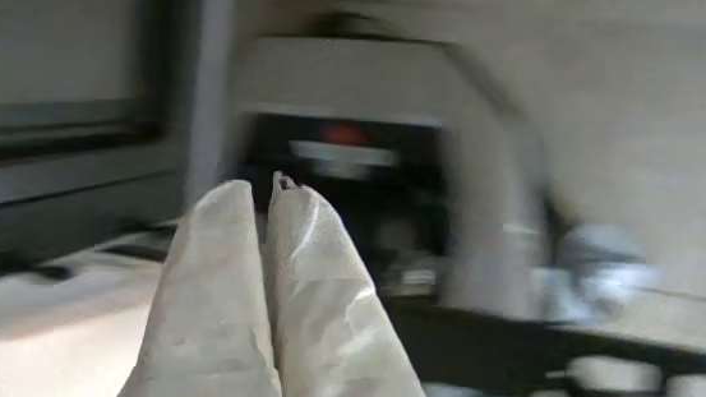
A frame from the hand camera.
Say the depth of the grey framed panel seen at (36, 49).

roughly 311 mm

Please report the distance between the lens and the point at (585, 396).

roughly 470 mm

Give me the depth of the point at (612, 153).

roughly 1167 mm

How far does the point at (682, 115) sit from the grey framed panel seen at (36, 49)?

roughly 982 mm

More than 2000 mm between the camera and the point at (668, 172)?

no

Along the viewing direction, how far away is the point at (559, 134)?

roughly 1177 mm

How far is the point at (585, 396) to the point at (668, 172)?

roughly 749 mm

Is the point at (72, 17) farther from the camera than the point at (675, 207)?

no

